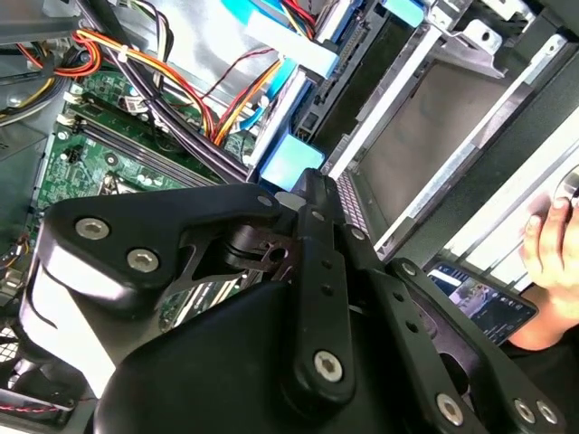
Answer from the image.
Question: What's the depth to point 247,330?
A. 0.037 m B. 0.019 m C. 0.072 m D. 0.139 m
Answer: C

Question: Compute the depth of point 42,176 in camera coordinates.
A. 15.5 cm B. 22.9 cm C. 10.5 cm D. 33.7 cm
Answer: D

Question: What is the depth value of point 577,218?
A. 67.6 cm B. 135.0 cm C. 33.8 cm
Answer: C

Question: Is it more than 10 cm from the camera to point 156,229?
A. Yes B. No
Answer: B

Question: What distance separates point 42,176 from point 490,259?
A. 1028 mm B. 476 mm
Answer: B

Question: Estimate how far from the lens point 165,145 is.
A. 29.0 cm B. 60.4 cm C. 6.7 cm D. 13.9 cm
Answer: A

